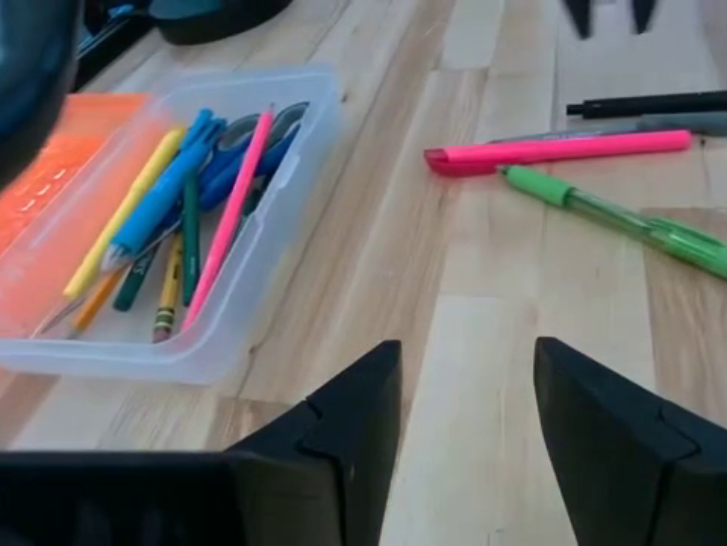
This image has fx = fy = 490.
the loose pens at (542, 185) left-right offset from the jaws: 1.9in right
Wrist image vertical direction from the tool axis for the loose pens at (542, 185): up
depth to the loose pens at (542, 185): 9.6in
